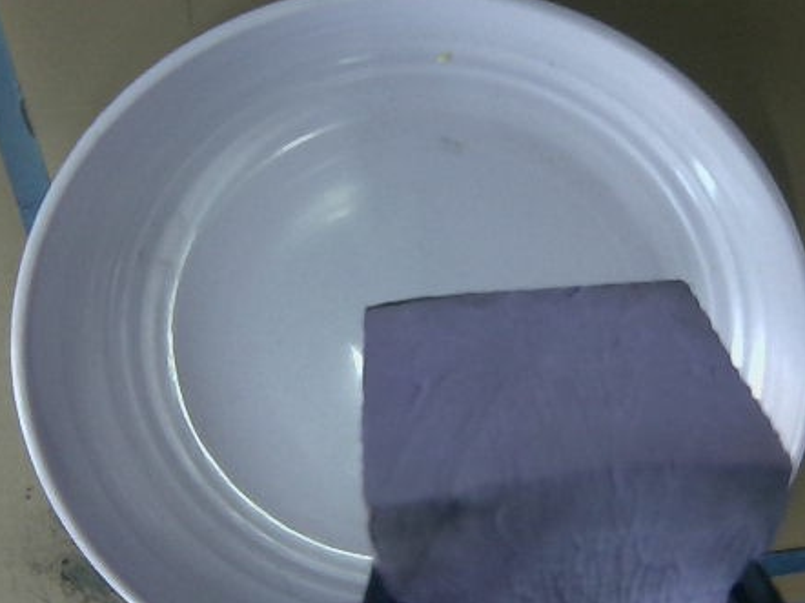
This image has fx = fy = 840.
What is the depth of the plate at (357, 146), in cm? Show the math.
True size ≈ 19.0 cm
Edge pixels: (22, 427), (750, 149)
Size in the image = √((750 − 22)² + (427 − 149)²) = 779 px
Distance from the camera = focal length × true size ÷ size in the image = 840 × 19.0 ÷ 779 = 20.5 cm
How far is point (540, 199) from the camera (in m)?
0.22
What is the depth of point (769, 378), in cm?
22.4
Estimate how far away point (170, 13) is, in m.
0.20
